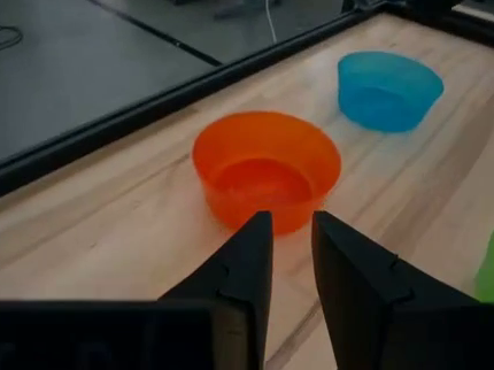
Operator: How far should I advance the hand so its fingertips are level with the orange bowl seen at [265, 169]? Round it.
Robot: 23cm ahead.
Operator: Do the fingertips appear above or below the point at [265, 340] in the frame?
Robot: In the frame, the fingertips are above the point at [265, 340].
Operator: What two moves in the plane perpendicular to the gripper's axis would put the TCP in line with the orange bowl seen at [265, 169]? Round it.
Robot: Shift 1cm to the left and 7cm down.
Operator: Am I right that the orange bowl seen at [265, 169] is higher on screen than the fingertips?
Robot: Yes.
